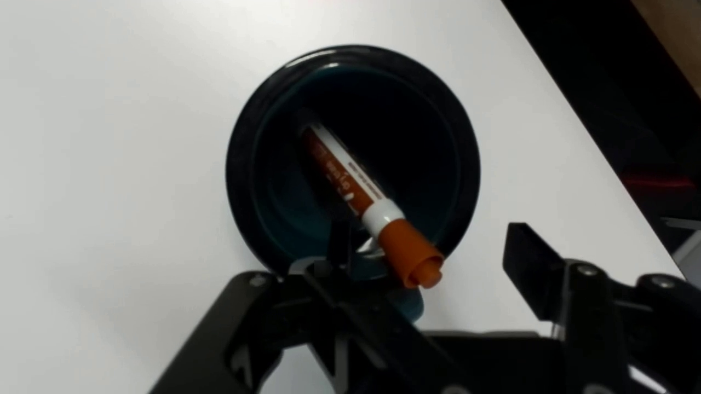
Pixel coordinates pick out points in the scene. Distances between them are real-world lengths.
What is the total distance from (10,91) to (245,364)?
0.22 m

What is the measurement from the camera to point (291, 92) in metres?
0.15

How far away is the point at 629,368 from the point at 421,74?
4.69 inches

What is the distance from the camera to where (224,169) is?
23.5 cm

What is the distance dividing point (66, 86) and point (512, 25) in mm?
268

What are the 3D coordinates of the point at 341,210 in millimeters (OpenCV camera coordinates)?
(-7, 6, 227)

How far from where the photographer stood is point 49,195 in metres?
0.22

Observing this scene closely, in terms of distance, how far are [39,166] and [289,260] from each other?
0.17m

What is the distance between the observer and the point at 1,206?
215 millimetres

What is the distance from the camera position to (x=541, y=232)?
278 millimetres

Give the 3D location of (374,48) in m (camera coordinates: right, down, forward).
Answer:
(0.008, -0.059, 0.157)

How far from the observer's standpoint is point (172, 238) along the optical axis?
0.23 m

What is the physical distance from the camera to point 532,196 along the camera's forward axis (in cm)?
27.5

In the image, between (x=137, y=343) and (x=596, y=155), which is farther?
(x=596, y=155)

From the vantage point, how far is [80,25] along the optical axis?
21.5 cm

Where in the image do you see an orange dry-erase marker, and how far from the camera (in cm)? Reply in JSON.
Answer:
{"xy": [371, 204], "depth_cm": 16.3}

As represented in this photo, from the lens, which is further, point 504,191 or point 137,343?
point 504,191

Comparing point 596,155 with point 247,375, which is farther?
point 596,155
